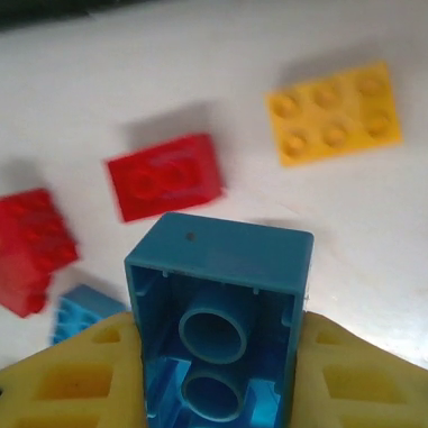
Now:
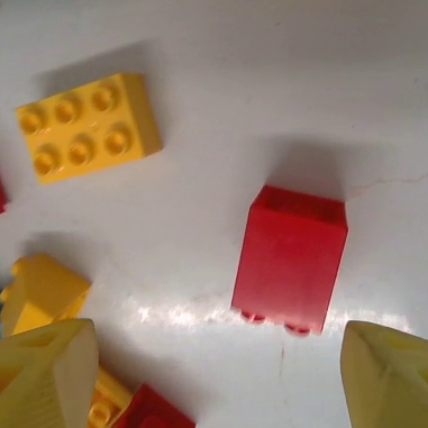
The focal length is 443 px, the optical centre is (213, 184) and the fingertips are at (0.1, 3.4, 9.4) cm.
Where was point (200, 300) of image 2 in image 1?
[427, 292]
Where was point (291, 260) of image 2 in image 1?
out of view
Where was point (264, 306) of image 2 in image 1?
out of view
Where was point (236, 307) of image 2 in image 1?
out of view
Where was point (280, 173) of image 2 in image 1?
out of view
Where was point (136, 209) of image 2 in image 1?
[366, 198]
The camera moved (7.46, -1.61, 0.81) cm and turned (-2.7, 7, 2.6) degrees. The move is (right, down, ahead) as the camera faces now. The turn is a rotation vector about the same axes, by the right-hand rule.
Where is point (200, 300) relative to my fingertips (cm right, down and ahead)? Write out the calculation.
Same point in image 1: (427, 292)
Lens distortion: small
With the camera's turn undone = (427, 292) rotated by (2.7, -7, -2.6) degrees = (366, 257)
Disparity in x = 366 − 200 = 166 px
Pixels from centre = 366 − 213 = 153 px
Depth = (focal length × move right − pixels from centre × move ahead) ÷ disparity = (443 × 7.46 − 153 × 0.81) ÷ 166 = (3304.78 − 123.93) ÷ 166 = 3180.85 ÷ 166 = 19.2 cm
Right of the camera = (x − centre x) × depth ÷ focal length = (200 − 213) × 19.2 ÷ 443 = -0.6 cm
Down from the camera = (y − centre y) × depth ÷ focal length = (300 − 184) × 19.2 ÷ 443 = 5.0 cm
Offset = (right, down, depth) − fingertips = (-0.6, 5.0, 19.2) − (0.1, 3.4, 9.4) = (-0.7, 1.6, 9.8) cm
Between the fingers? no
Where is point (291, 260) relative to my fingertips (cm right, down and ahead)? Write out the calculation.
Same point in image 1: out of view, so can't triangulate
Estimated depth ≈ 14.4 cm
Right of the camera = (x − centre x) × depth ÷ focal length = (291 − 213) × 14.4 ÷ 443 = 2.5 cm
Down from the camera = (y − centre y) × depth ÷ focal length = (260 − 184) × 14.4 ÷ 443 = 2.5 cm
Offset = (right, down, depth) − fingertips = (2.5, 2.5, 14.4) − (0.1, 3.4, 9.4) = (2.4, -0.9, 5.0) cm
Between the fingers? no
